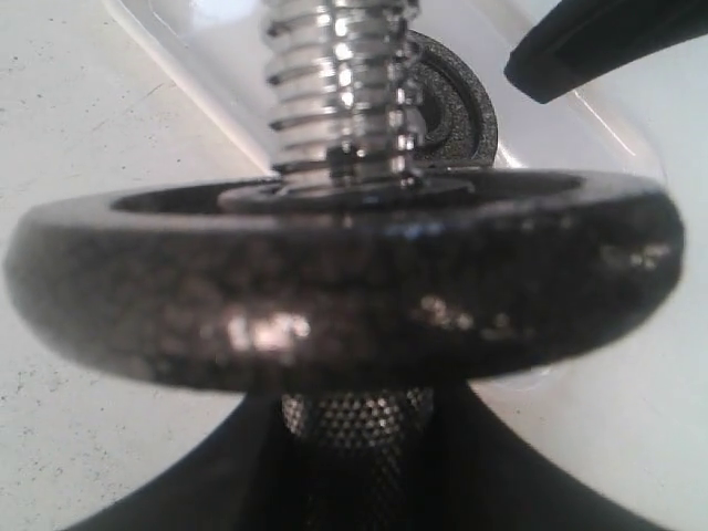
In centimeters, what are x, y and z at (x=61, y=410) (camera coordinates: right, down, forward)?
(-8.7, 5.1, 16.4)

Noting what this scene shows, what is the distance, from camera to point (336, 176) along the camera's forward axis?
0.272 ft

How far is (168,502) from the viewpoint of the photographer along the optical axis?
64 mm

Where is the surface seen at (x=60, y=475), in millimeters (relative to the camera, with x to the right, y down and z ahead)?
(-84, 68, 159)

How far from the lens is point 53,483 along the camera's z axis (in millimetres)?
157

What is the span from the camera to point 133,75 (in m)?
0.21

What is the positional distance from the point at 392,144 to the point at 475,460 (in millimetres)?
47

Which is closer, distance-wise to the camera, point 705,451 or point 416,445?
point 416,445

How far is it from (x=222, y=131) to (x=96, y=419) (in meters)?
0.11

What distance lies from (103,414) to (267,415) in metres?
0.11

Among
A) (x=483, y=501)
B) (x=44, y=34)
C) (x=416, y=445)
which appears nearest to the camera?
(x=483, y=501)

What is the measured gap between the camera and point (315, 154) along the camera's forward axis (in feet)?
0.28

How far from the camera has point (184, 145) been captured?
8.28 inches

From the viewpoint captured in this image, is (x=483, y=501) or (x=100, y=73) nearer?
(x=483, y=501)

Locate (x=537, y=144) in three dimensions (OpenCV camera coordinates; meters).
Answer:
(0.096, -0.050, 0.285)

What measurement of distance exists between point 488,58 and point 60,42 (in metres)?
0.20

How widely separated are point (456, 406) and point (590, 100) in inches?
10.74

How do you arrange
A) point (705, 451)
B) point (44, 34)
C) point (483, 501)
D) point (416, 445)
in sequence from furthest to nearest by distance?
point (705, 451), point (44, 34), point (416, 445), point (483, 501)

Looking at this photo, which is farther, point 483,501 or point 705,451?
point 705,451

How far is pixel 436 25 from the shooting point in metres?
0.28

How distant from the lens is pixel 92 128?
7.84 inches

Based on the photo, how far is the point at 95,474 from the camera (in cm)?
16.2

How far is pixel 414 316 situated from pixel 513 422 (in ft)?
0.58
